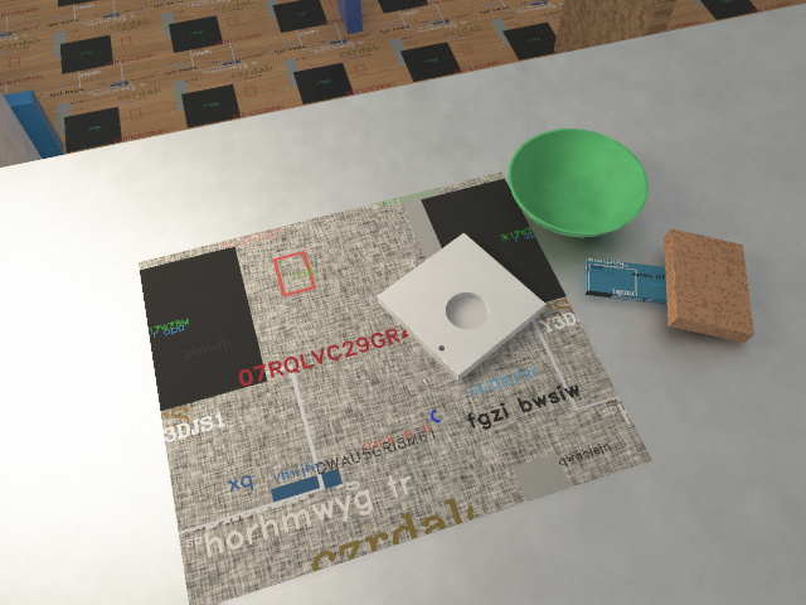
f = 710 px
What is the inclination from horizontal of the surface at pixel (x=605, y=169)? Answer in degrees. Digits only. 43
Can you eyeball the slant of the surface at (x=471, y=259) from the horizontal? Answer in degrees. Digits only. 0
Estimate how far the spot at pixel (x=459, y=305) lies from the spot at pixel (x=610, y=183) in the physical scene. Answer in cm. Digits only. 24
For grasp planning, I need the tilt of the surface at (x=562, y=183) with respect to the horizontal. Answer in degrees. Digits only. 1
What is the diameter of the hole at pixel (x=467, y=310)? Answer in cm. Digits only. 4
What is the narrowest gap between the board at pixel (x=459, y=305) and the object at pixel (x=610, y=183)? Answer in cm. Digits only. 6
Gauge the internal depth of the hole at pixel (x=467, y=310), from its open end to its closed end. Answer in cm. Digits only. 1
